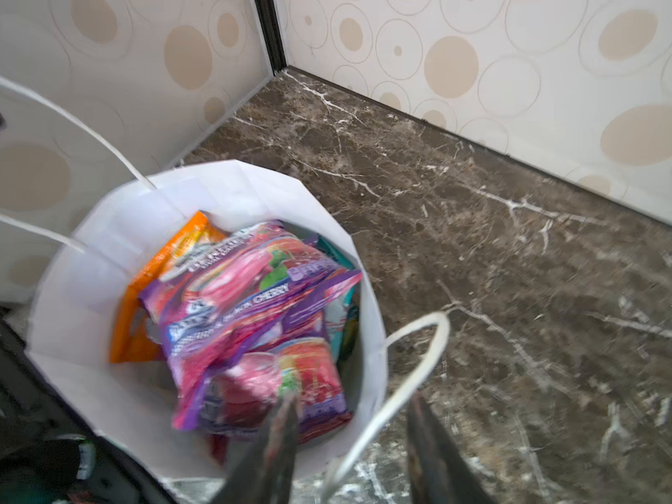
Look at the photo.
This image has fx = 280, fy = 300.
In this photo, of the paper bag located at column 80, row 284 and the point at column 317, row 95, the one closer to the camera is the paper bag located at column 80, row 284.
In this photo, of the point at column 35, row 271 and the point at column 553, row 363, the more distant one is the point at column 35, row 271.
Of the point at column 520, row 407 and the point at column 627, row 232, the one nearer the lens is the point at column 520, row 407.
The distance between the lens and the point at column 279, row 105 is 65.4 centimeters.
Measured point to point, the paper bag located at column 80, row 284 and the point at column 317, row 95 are 60.0 centimeters apart.
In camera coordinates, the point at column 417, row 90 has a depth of 59.9 centimeters.
